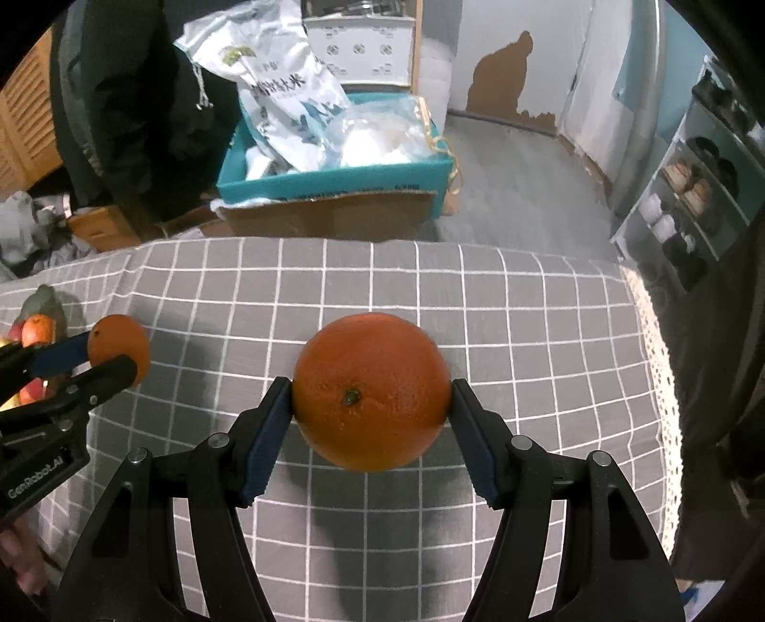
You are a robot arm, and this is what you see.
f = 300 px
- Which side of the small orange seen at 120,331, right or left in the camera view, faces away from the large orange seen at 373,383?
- left
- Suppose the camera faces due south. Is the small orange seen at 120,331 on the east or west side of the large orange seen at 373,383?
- east
